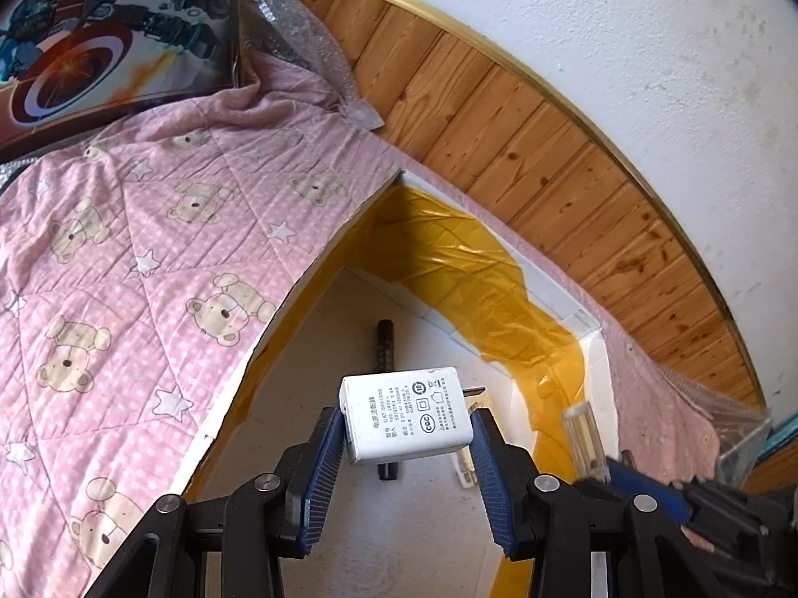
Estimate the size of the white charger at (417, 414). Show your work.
Real size: about 4.2 cm
Edges: (345, 422), (468, 410)
Size in the image = sqrt((468 - 345)^2 + (422 - 410)^2) = 124 px
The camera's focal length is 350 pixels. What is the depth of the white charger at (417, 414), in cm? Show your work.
Distance from the camera = focal length * real size / size in the image = 350 * 4.2 / 124 = 11.9 cm
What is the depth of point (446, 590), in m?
0.21
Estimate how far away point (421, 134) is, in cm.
49.3
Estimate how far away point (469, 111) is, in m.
0.44
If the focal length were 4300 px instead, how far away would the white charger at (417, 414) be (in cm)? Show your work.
Distance from the camera = focal length * real size / size in the image = 4300 * 4.2 / 124 = 145.6 cm
